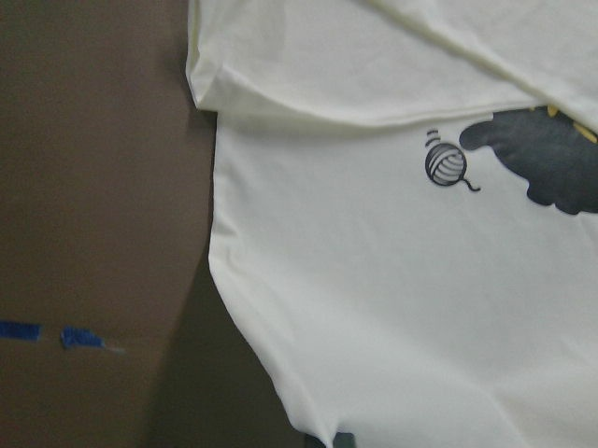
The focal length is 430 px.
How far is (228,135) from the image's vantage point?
0.28 metres

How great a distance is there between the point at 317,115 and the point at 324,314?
13.1cm

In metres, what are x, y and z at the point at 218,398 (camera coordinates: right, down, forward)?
(-0.052, 0.111, 0.280)

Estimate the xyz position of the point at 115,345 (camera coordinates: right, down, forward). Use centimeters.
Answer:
(-11.4, 7.4, 27.0)

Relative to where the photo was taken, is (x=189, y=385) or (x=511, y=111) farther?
(x=511, y=111)

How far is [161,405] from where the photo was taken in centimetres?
27.5

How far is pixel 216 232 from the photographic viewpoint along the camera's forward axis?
0.918ft

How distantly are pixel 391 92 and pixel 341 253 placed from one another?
11.4 cm

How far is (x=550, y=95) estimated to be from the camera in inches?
12.42

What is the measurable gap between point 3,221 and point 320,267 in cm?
19.6

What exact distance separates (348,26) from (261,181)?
11.9 cm

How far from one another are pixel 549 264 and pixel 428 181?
0.369 feet

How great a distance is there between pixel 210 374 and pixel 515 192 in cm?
24.6

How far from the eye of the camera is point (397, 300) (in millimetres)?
297

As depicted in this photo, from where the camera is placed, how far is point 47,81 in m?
0.26

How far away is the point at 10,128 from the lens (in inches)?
10.28

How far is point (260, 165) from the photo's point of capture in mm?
283

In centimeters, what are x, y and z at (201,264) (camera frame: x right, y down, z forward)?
(-6.3, 2.4, 27.8)

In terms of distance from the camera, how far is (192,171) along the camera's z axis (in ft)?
0.91

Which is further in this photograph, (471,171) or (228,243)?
(471,171)
